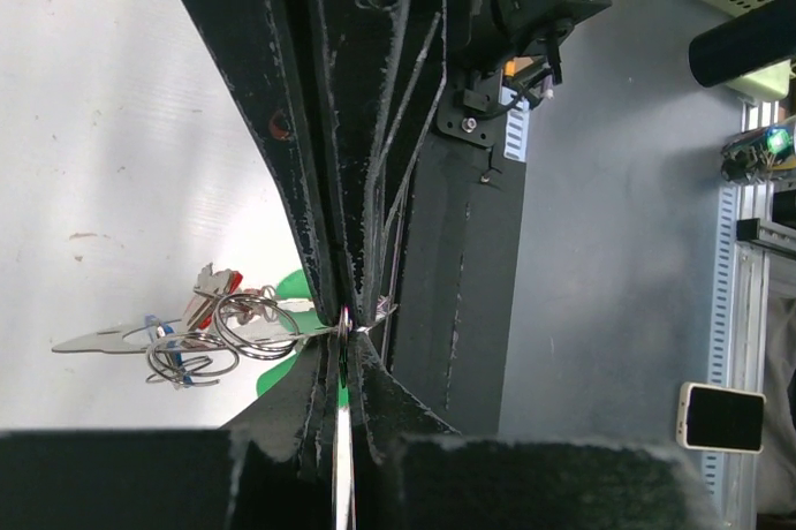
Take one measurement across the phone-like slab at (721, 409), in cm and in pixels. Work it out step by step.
Actual span ~ 8.2 cm
Opposite edges: (717, 452), (724, 387)
Span in the image = sqrt((724 - 717)**2 + (452 - 387)**2) = 65 px
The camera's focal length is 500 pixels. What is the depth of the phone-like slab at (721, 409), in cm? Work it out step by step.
Distance from the camera = focal length * actual span / span in the image = 500 * 8.2 / 65 = 63.1 cm
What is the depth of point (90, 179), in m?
0.355
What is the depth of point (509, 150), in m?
0.511
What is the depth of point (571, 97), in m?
0.555
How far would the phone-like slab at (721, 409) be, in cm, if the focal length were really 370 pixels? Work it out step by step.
Distance from the camera = focal length * actual span / span in the image = 370 * 8.2 / 65 = 46.7 cm
